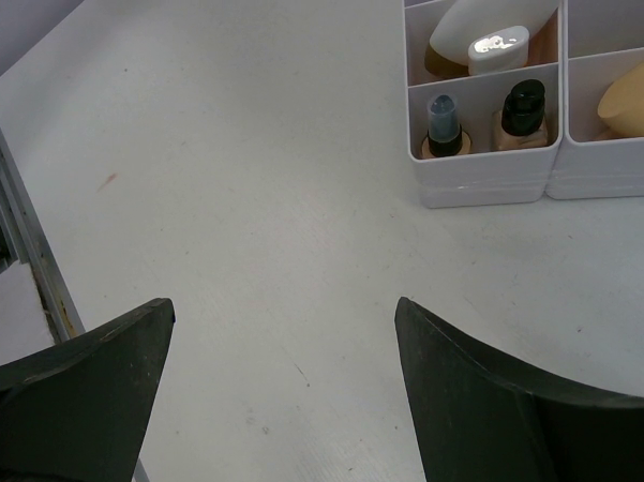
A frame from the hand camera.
(1) Looking at a transparency of this image from the side where it reads correctly, is the white four-compartment box at (x=483, y=177) to the right or left?
Solution: Right.
(2) Rotate the picture 90 degrees clockwise. Does the white egg-shaped sponge at (x=470, y=26) end up above or below the tan sponge at (x=623, y=102)?
Solution: Above.
(3) Which side of the tan sponge at (x=623, y=102) would I tap, left or right as seen in the image, to move it closer to the white egg-shaped sponge at (x=470, y=26)?
Solution: Right.
(4) Reading the photo left to right like a line of English text, do you come to the white four-compartment box at (x=483, y=177) before or after the photo's centre?
Solution: After.
(5) Sweeping a ruler's edge bottom-to-top across the picture, which object does it meet first, the tan sponge at (x=623, y=102) or the white egg-shaped sponge at (x=470, y=26)?
Solution: The tan sponge.
